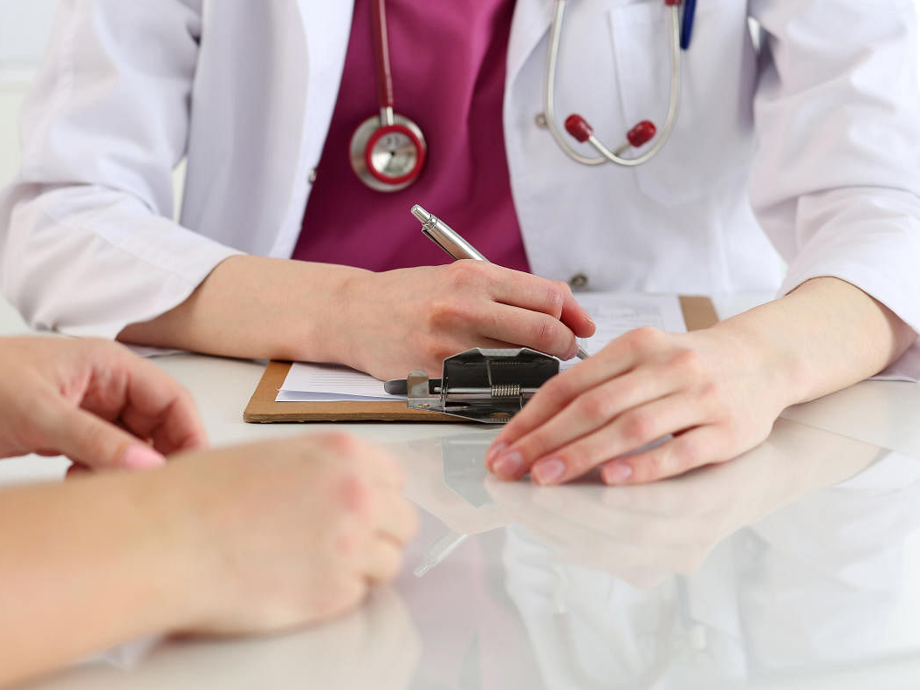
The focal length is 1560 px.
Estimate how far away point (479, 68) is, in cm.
114.4
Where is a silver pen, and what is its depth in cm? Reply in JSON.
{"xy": [454, 244], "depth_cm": 90.1}
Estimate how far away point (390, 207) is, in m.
1.141
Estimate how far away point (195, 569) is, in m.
0.586
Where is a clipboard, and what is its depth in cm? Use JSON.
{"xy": [394, 408], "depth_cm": 83.7}
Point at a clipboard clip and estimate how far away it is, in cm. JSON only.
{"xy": [480, 384], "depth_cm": 82.3}
